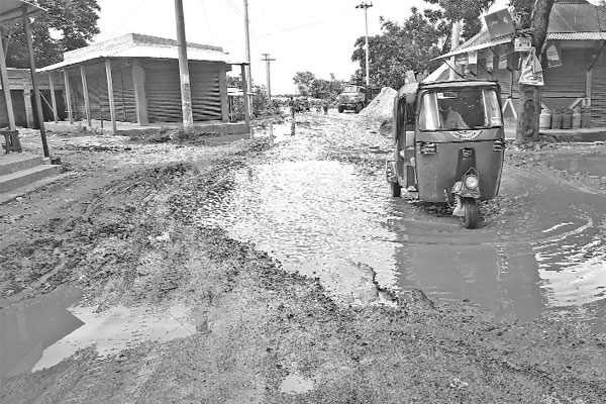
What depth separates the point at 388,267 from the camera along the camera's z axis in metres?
5.87

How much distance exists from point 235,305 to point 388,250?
2.42 meters

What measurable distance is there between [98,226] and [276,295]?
11.7ft

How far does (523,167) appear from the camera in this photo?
12.8 meters

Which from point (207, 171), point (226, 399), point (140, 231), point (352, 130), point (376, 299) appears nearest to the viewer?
point (226, 399)

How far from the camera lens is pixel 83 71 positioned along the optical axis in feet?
80.6

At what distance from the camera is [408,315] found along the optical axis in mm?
4461

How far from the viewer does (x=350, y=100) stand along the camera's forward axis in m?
45.2

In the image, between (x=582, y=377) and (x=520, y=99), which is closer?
(x=582, y=377)

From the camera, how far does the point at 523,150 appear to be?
50.1 ft

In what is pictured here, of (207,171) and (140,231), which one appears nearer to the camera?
(140,231)

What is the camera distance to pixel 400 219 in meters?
8.01

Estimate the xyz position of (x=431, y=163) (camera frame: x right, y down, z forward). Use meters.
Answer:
(1.83, -0.55, 7.49)

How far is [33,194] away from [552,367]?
873 cm

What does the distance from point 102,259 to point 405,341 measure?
371cm

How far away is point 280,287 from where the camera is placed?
518 cm

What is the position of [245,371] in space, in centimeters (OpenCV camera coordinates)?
(-38, 113, 353)

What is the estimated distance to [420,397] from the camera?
3150 millimetres

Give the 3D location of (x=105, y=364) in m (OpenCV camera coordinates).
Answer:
(-1.38, 1.13, 3.69)

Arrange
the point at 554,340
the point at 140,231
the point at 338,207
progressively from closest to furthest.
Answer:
the point at 554,340
the point at 140,231
the point at 338,207

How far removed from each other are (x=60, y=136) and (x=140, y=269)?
2020 centimetres

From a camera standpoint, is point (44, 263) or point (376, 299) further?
point (44, 263)

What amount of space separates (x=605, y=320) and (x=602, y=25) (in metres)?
19.6
